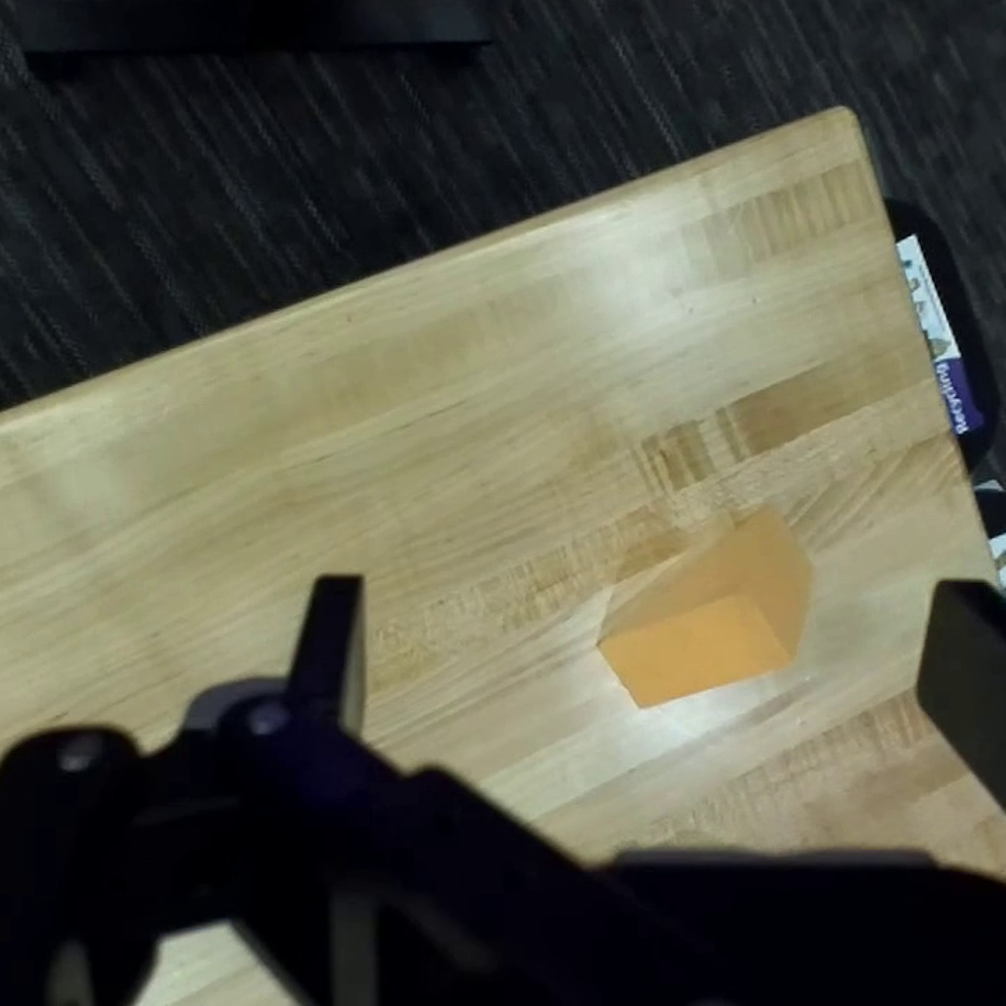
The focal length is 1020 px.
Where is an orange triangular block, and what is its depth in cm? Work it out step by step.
Location: (703, 633)
Opposite edges: (624, 682), (809, 564)
Size in pixels = √((809 − 624)² + (682 − 564)²) = 219 px
True size ≈ 9.9 cm
Distance = focal length × true size ÷ size in pixels = 1020 × 9.9 ÷ 219 = 46.1 cm
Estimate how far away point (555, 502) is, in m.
0.449
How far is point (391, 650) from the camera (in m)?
0.433
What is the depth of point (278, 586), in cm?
41.9
